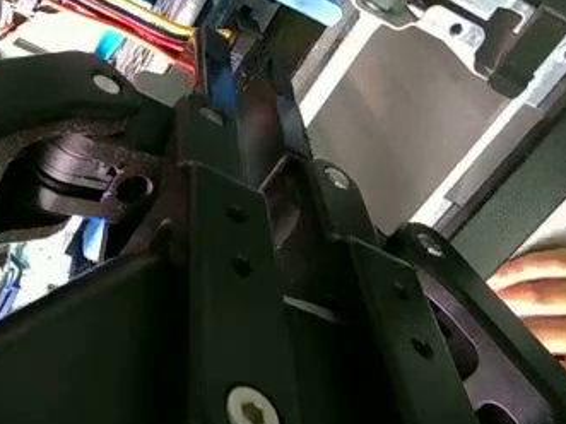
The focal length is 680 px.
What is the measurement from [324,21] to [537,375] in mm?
86

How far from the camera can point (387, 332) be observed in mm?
89

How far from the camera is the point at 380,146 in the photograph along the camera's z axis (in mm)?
257

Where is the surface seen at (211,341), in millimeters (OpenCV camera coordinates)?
(-8, 13, 72)

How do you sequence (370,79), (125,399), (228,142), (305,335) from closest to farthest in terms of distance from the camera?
(125,399) → (305,335) → (228,142) → (370,79)

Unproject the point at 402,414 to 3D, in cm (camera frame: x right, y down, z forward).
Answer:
(1.3, 2.2, 7.9)

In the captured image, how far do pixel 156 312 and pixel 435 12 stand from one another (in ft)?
0.362

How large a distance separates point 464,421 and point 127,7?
0.355 feet

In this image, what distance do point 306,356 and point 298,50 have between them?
9.6 cm

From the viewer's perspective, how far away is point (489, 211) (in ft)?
0.590

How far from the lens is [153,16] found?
0.148m

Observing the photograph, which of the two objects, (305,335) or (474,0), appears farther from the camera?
(474,0)

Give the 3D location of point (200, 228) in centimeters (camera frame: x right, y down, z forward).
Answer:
(-1.1, 0.2, 8.7)

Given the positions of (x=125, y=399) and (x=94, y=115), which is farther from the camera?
(x=94, y=115)

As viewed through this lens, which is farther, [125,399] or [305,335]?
[305,335]

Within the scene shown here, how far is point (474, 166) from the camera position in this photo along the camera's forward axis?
0.582 feet

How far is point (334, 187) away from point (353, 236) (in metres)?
0.014

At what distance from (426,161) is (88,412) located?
0.553 ft

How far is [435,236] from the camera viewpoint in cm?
13.2

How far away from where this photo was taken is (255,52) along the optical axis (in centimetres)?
15.5

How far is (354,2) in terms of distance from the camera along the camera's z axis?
15.8cm

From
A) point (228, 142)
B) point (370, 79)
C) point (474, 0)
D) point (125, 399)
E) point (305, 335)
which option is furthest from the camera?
point (370, 79)

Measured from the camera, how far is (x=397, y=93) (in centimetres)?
25.7
